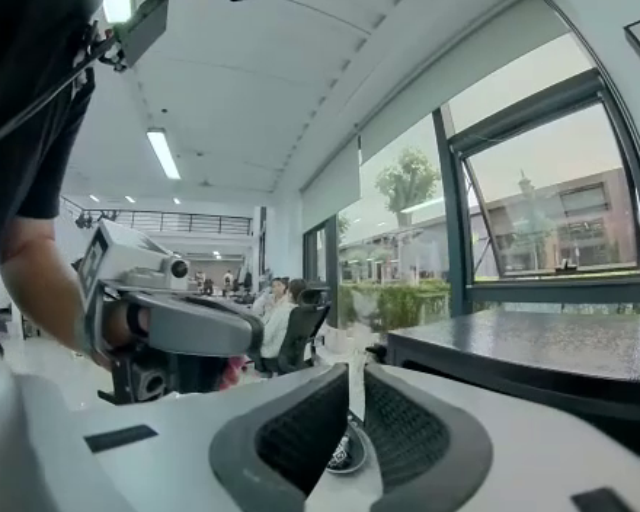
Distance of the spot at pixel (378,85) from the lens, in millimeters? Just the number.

1382

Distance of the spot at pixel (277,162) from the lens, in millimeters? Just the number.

3139

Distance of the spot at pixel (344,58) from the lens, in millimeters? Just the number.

1435

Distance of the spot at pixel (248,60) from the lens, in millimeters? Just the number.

1447

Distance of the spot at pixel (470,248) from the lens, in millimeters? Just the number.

969

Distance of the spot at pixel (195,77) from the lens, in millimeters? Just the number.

1552

